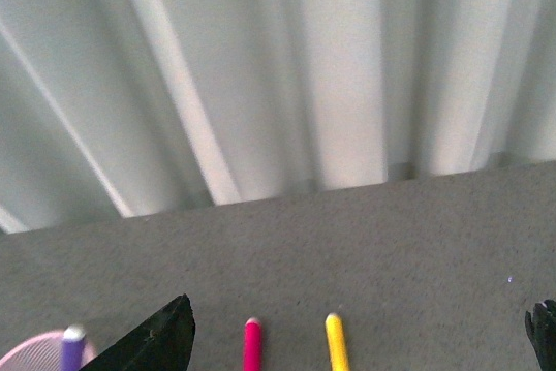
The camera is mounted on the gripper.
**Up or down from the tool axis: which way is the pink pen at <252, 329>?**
Down

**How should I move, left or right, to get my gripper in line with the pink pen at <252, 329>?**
Left

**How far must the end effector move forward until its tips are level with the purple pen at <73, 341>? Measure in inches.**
5.9 in

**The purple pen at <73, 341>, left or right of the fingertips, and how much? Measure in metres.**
Left: 0.200 m

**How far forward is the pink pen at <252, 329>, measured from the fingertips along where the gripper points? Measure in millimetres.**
235 mm

